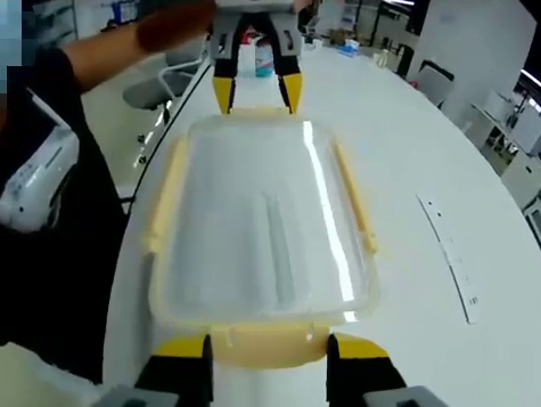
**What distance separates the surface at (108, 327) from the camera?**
Close to 0.236m.

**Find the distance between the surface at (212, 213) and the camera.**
Maybe 0.179m.

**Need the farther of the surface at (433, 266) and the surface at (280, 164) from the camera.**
The surface at (433, 266) is the more distant one.

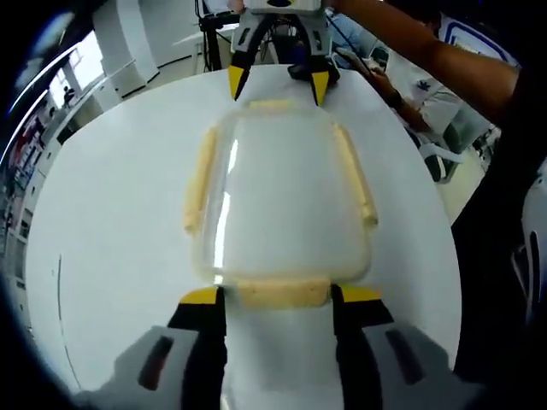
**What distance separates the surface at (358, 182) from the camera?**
Close to 0.155m.

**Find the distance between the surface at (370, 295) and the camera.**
Maybe 0.084m.

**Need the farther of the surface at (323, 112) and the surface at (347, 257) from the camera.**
The surface at (323, 112) is the more distant one.

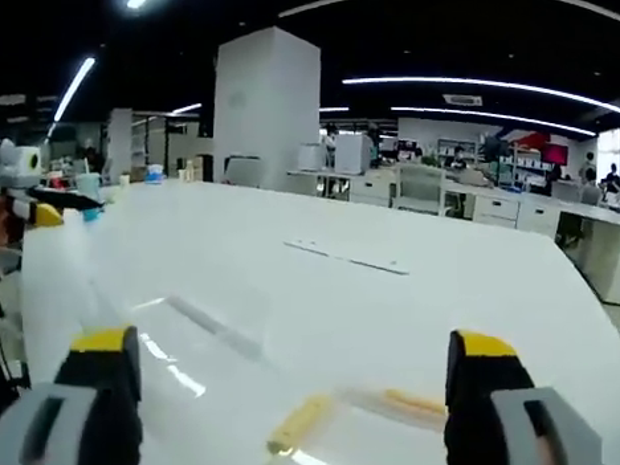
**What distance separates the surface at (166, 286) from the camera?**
Close to 0.414m.

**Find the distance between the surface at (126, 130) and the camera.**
Maybe 4.867m.

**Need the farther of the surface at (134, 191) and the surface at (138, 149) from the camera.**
The surface at (138, 149) is the more distant one.

